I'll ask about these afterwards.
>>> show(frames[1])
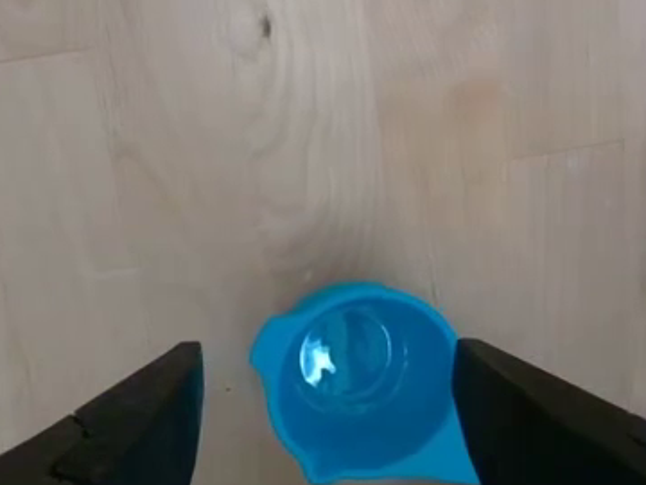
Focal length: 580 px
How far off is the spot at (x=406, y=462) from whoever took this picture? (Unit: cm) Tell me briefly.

Estimated at 19.5cm.

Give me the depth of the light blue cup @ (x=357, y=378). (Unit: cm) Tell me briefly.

About 21.9cm.

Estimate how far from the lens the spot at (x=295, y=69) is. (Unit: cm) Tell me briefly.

20.0cm.

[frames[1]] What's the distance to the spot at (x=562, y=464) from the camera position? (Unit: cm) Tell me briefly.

About 7.4cm from the camera.

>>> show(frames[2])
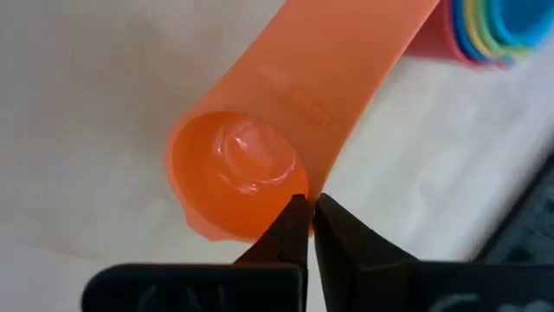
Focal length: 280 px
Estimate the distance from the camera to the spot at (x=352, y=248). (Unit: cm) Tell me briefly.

About 6.4cm from the camera.

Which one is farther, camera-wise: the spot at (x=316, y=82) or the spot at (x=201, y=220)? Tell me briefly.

The more distant is the spot at (x=201, y=220).

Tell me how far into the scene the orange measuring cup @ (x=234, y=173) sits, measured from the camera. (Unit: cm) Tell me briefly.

Maybe 13.1cm.

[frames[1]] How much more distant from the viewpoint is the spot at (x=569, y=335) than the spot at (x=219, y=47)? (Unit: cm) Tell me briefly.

The spot at (x=569, y=335) is 4.8cm farther back.

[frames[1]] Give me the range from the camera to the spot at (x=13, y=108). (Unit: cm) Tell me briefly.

The spot at (x=13, y=108) sits about 18.1cm away.

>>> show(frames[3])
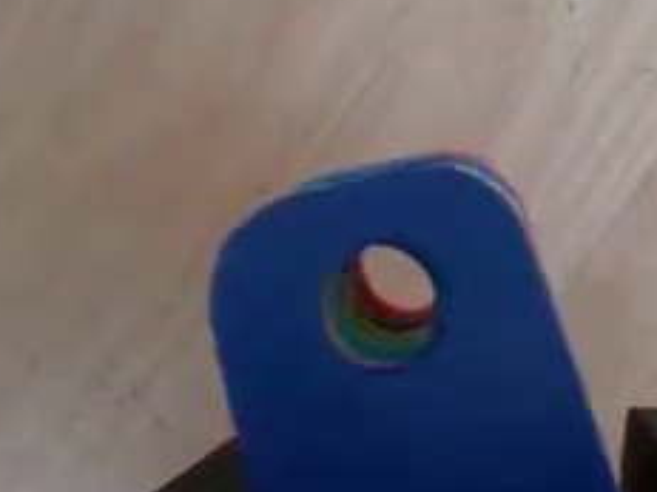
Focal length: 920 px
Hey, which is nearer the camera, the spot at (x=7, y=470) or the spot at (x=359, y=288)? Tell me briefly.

Closer: the spot at (x=359, y=288)

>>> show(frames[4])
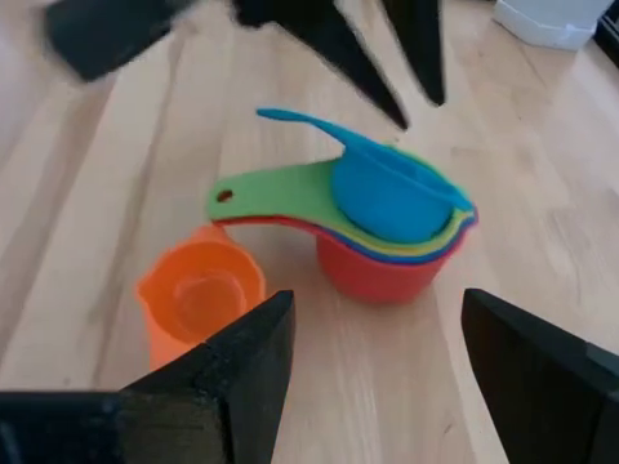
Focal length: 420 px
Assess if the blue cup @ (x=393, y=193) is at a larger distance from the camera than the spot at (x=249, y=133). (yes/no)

No.

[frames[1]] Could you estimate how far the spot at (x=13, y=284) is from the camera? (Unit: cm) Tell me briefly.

Roughly 19.0cm.

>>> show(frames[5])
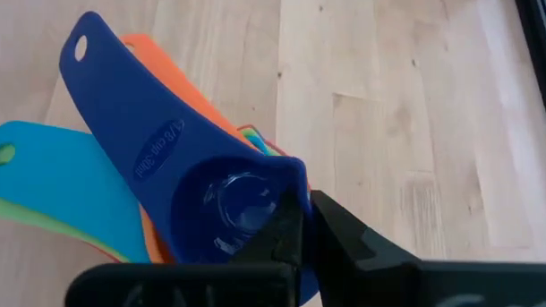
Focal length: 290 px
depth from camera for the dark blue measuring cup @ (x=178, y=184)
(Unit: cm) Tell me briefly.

Estimated at 9.7cm.

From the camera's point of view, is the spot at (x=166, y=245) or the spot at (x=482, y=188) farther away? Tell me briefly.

The spot at (x=482, y=188), by depth.

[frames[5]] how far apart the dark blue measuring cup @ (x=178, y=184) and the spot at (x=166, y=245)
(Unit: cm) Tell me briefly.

2.2cm or so.

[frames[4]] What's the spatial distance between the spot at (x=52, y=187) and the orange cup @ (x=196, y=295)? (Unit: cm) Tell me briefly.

I get 13.5cm.

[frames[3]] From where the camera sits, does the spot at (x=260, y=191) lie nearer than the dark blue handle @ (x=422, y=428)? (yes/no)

No.

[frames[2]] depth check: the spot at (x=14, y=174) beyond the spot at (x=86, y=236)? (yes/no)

No.

